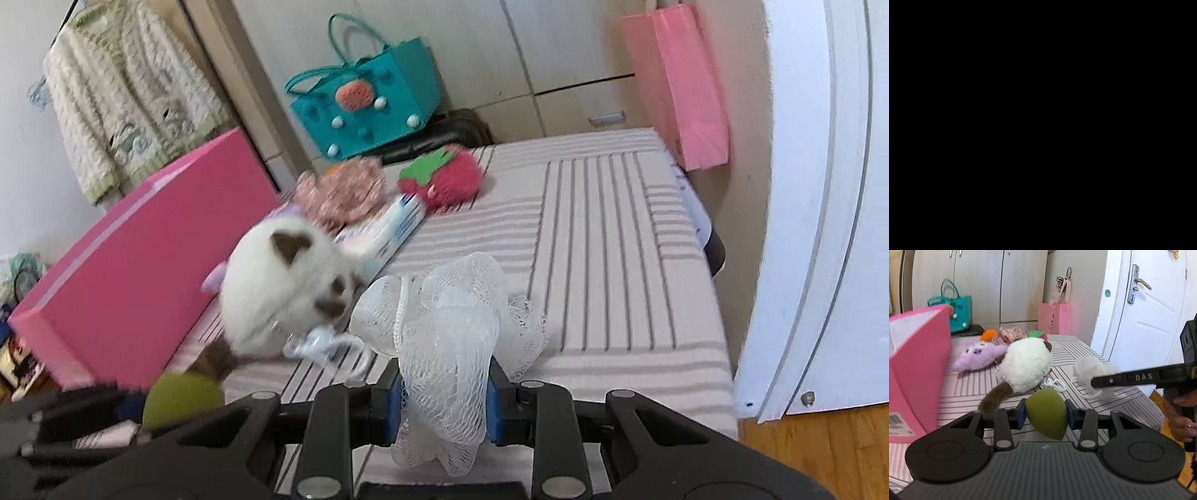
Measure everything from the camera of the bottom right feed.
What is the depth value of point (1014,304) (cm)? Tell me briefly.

From where the picture was taken, point (1014,304) is about 101.0 cm away.

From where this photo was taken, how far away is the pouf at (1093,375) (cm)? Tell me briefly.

The distance from the camera to the pouf at (1093,375) is 21.9 cm.

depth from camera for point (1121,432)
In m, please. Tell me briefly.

The distance between the lens and point (1121,432) is 0.066 m.

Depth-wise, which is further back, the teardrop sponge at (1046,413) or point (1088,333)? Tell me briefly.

As for the teardrop sponge at (1046,413) and point (1088,333), the farther away is point (1088,333).

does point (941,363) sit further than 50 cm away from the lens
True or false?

False.

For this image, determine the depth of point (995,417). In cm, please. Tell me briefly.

The z-distance from the camera to point (995,417) is 9.1 cm.

